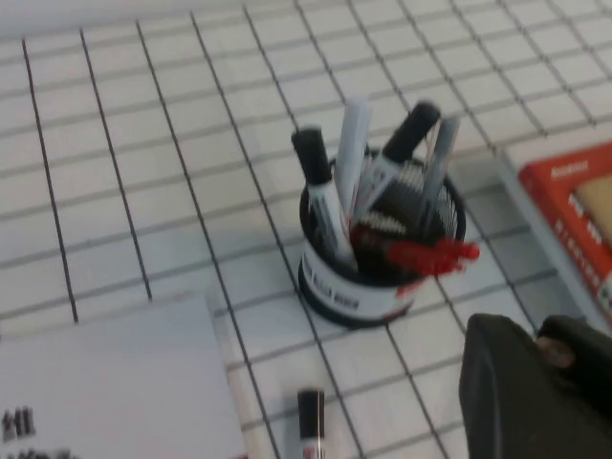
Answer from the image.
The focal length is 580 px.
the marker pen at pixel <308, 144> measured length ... 7.5cm.
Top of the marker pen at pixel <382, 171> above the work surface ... 13.7cm.
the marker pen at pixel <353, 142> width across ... 1.4cm.
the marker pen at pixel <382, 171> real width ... 1.5cm.
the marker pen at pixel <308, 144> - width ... 1.5cm.
